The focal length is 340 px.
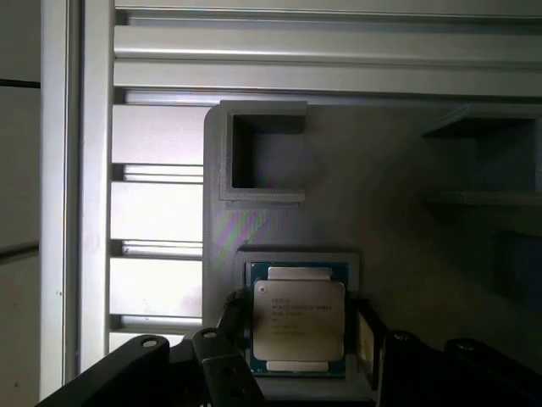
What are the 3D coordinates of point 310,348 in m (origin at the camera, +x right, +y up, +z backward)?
(0.018, -0.065, -0.152)

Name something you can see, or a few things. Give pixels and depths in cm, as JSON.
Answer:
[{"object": "cpu", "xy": [298, 297], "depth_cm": 15.2}, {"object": "grey tray", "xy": [389, 195], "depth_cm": 16.4}]

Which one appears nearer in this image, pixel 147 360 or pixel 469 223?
pixel 147 360

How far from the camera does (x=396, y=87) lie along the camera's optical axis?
0.555ft

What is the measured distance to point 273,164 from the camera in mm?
165

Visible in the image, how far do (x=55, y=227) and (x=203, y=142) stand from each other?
0.296ft

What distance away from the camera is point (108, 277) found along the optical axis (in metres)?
0.176

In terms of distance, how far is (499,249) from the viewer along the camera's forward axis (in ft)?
0.525

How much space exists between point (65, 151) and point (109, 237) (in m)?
0.050

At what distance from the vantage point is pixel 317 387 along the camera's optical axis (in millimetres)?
157

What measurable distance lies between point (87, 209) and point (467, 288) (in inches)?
7.78

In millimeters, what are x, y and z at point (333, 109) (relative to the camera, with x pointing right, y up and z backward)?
(30, 48, -164)

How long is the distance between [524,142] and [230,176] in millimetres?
117

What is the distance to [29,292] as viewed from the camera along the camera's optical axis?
102.3 cm

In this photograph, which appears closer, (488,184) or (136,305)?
(488,184)

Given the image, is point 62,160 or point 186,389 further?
point 62,160

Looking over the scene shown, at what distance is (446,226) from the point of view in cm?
16.4

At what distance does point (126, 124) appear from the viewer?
0.172 metres
